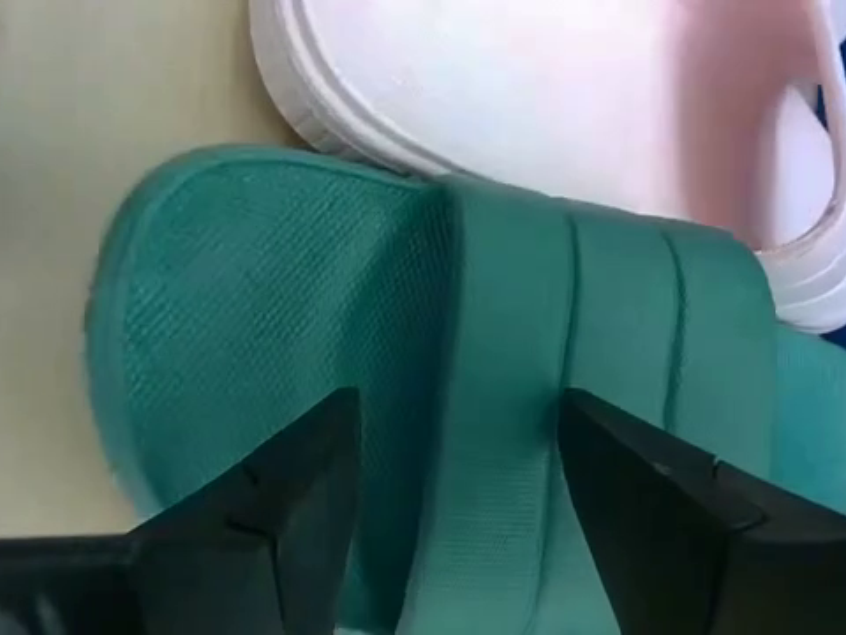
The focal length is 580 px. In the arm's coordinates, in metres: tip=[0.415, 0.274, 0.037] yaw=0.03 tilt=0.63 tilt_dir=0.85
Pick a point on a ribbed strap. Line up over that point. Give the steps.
Ribbed strap: pixel (600, 318)
Where the gripper would land: (475, 414)
Offset right in the picture ≈ 0.021 m
Offset up in the picture ≈ 0.017 m
Picture right, in the arm's axes = (cos(yaw), sin(yaw)) = (cos(0.03), sin(0.03)) = (1.000, 0.030)
Picture up, in the arm's axes = (-sin(yaw), cos(yaw)) = (-0.030, 1.000)
Move = offset right * picture right + offset up * picture up = 0.021 * (1.000, 0.030) + 0.017 * (-0.030, 1.000) = (0.020, 0.018) m
Target = tip + move = (0.415, 0.274) + (0.020, 0.018) = (0.435, 0.292) m
Distance to move = sqrt(0.020^2 + 0.018^2) = 0.027 m
Lined up to begin with (within 0.02 m)? 0.027 >= 0.02, so no
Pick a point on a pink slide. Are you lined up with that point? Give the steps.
Pink slide: pixel (564, 106)
Where the gripper would land: (475, 414)
Offset right in the picture ≈ 0.045 m
Offset up in the picture ≈ 0.081 m
Picture right, in the arm's axes = (cos(yaw), sin(yaw)) = (cos(0.03), sin(0.03)) = (1.000, 0.030)
Picture up, in the arm's axes = (-sin(yaw), cos(yaw)) = (-0.030, 1.000)
Move = offset right * picture right + offset up * picture up = 0.045 * (1.000, 0.030) + 0.081 * (-0.030, 1.000) = (0.043, 0.082) m
Target = tip + move = (0.415, 0.274) + (0.043, 0.082) = (0.458, 0.356) m
Distance to move = sqrt(0.043^2 + 0.082^2) = 0.093 m
Lined up (within 0.02 m)? 0.093 >= 0.02, so no
